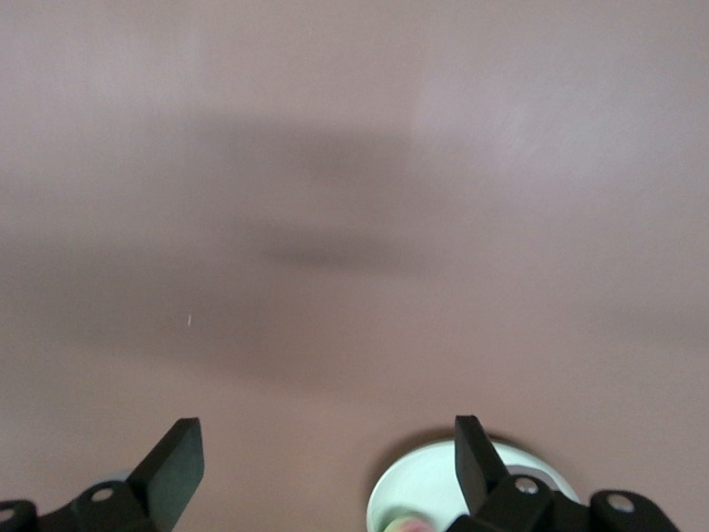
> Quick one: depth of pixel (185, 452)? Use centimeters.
Roughly 13.4cm from the viewpoint.
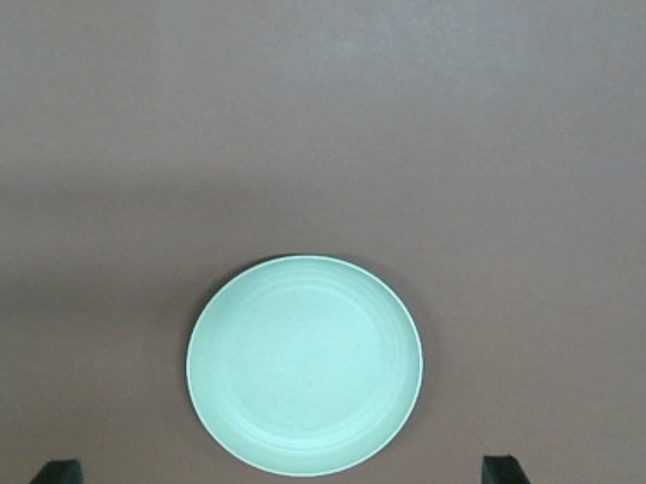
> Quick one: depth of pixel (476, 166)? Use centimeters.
Roughly 63.0cm from the viewpoint.
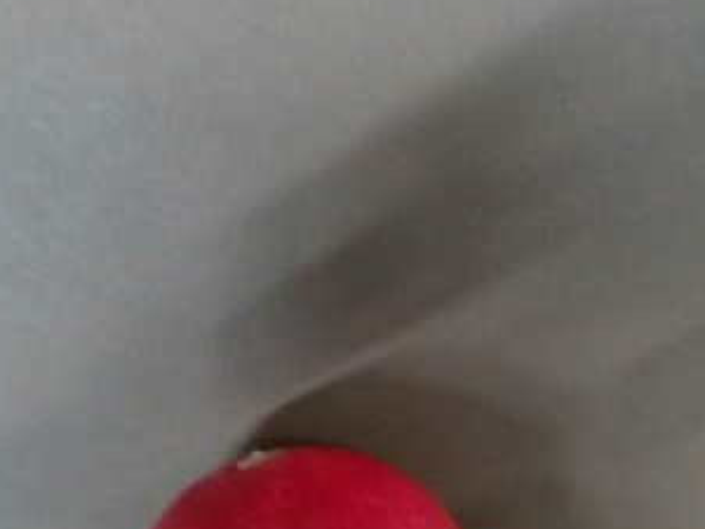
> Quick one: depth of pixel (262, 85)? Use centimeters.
Roughly 17.5cm from the viewpoint.
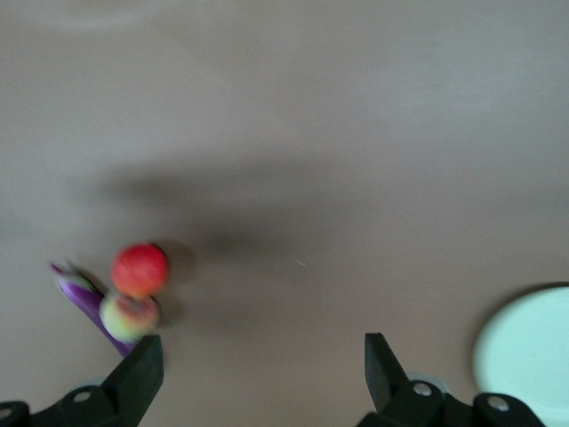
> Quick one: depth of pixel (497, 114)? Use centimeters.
Roughly 41.5cm from the viewpoint.
